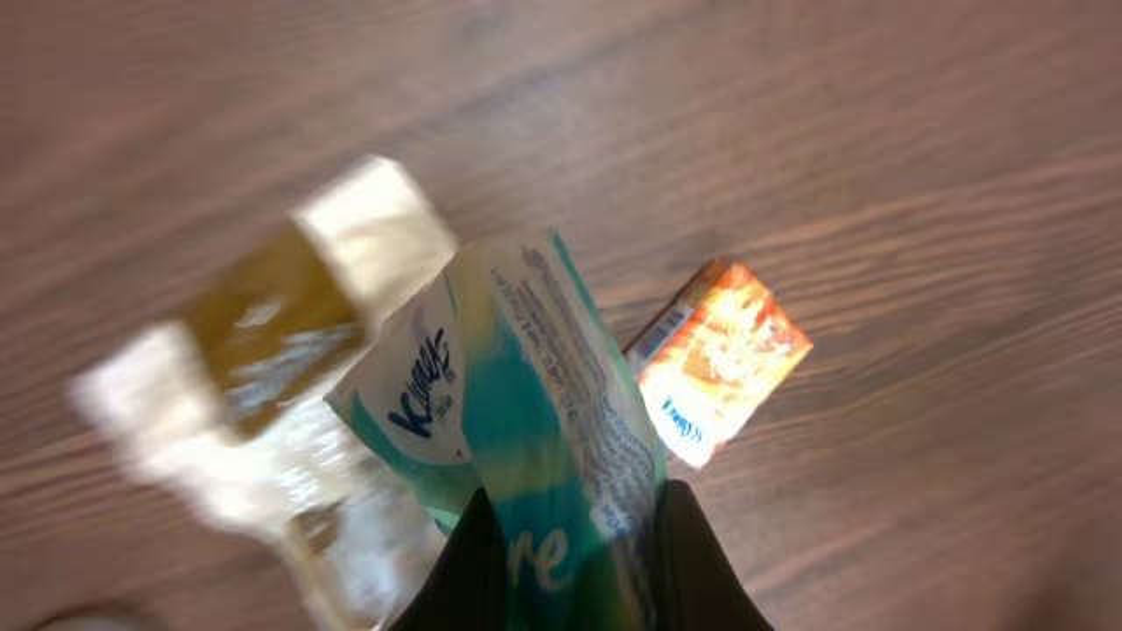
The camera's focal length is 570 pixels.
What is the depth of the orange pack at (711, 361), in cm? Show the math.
Real span ≈ 5.8 cm
Endpoints: (661, 314), (757, 403)
Apparent span = √((757 − 661)² + (403 − 314)²) = 131 px
Distance from the camera = focal length × real span / apparent span = 570 × 5.8 / 131 = 25.2 cm
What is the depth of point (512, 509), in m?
0.078
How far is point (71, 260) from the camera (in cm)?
22.9
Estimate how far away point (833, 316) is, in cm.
27.6
